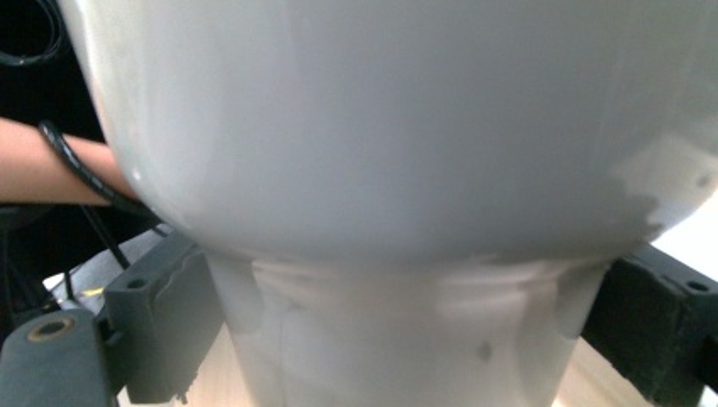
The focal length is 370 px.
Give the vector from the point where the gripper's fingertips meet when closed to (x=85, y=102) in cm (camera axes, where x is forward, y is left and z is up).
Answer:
(109.3, 90.9, 34.5)

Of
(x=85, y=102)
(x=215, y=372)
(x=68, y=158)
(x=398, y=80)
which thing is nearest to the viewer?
(x=398, y=80)

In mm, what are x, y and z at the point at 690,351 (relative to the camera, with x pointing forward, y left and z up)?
(63, -58, -26)

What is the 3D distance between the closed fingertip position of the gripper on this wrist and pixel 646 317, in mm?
64

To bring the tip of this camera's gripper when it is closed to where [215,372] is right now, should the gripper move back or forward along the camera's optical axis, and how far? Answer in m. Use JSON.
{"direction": "forward", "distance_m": 0.114}

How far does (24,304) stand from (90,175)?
4.335ft

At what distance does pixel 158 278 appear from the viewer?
67mm

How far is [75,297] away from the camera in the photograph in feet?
4.934

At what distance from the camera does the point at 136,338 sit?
0.066 m

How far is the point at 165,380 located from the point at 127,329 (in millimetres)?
13

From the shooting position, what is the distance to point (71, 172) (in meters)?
0.330

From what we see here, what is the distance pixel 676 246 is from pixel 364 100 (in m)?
0.337

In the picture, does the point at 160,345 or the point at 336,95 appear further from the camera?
the point at 160,345

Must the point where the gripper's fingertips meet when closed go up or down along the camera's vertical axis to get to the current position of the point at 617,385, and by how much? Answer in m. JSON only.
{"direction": "down", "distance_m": 0.088}

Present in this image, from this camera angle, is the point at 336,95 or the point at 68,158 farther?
the point at 68,158

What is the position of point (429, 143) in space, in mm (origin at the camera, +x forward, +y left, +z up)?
(44, -9, 7)

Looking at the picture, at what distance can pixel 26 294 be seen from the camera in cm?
124.1

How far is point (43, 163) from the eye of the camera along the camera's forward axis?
0.323m

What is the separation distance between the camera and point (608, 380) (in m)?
0.197

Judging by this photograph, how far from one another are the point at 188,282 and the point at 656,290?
0.288 ft

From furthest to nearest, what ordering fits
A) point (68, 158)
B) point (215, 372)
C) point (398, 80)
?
point (68, 158) → point (215, 372) → point (398, 80)

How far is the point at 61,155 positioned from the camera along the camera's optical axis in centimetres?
32.9

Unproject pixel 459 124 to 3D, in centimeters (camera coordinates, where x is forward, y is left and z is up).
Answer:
(4.3, -1.2, 0.9)

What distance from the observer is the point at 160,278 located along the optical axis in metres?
0.067

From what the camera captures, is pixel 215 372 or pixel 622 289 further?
pixel 215 372
